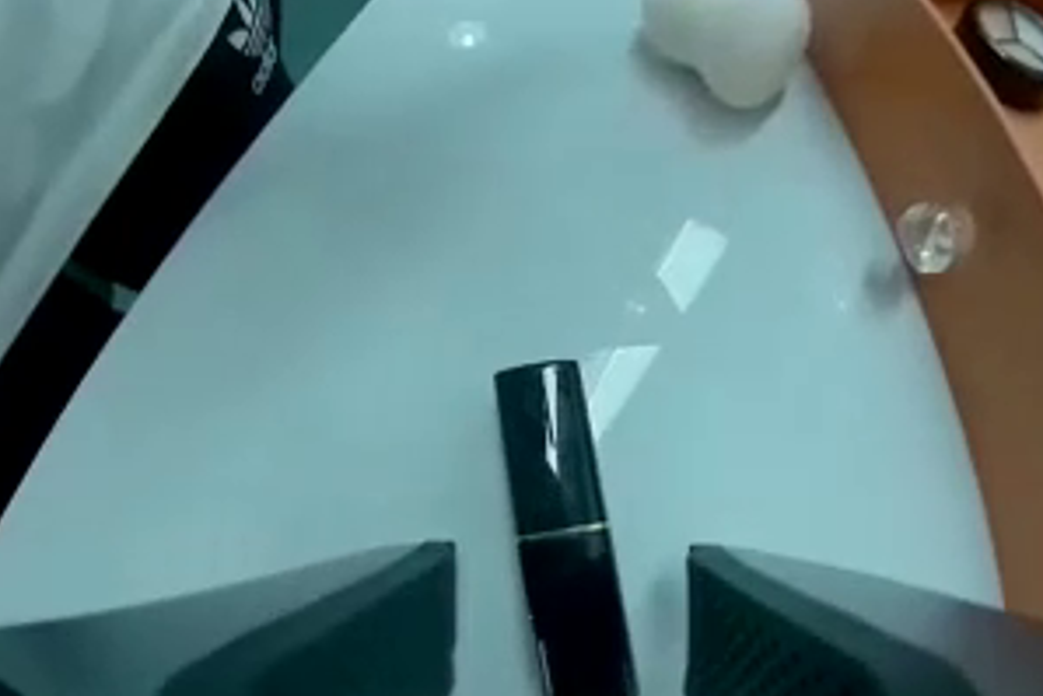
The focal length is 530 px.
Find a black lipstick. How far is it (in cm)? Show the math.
Location: (558, 568)
Edge pixels: (519, 545), (605, 530)
Size in pixels = √((605 − 519)² + (545 − 530)²) = 87 px
Actual size ≈ 1.9 cm
Distance = focal length × actual size / size in pixels = 530 × 1.9 / 87 = 11.6 cm
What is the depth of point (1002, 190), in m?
0.105
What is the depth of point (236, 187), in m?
0.164
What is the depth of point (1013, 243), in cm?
10.5
